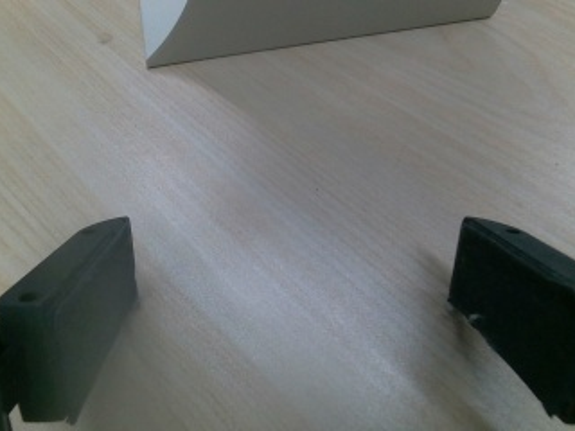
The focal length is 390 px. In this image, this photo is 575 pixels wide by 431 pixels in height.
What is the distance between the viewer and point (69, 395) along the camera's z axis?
0.200 ft

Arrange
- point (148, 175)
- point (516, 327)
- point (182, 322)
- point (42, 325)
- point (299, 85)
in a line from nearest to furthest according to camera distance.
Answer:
point (42, 325) → point (516, 327) → point (182, 322) → point (148, 175) → point (299, 85)

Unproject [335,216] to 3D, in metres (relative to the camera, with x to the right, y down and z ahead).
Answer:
(0.014, 0.000, 0.116)

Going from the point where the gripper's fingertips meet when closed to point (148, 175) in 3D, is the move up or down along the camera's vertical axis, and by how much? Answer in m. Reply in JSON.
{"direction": "up", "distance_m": 0.019}

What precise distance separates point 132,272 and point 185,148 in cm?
4.9

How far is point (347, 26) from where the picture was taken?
0.149 m

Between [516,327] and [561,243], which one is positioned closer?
[516,327]

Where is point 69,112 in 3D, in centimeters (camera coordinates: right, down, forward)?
(-7.5, -3.6, 12.9)

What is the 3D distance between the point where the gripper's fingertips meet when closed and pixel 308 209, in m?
0.011

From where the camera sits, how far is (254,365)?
9.5cm

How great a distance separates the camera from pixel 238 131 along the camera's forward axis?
0.129m

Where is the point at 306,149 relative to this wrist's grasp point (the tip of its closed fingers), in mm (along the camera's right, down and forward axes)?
(6, -28, 14)

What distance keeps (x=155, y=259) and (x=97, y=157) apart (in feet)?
0.138

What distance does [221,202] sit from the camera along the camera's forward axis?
0.380 feet

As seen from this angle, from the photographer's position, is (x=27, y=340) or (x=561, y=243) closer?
(x=27, y=340)

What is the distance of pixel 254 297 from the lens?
10.3 cm

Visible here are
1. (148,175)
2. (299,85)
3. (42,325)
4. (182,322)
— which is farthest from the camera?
(299,85)

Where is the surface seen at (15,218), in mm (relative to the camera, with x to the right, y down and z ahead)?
(-80, 1, 109)

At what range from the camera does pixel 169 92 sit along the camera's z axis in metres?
0.135

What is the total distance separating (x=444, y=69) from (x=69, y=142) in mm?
135

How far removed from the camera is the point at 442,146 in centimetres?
13.1

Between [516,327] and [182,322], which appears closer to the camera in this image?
[516,327]

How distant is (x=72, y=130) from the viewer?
0.411 feet

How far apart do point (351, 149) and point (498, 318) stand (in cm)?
6.7

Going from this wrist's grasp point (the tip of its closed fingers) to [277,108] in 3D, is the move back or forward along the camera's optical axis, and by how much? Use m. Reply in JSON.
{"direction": "forward", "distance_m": 0.022}

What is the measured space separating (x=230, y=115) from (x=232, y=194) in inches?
1.24

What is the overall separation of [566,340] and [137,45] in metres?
0.156
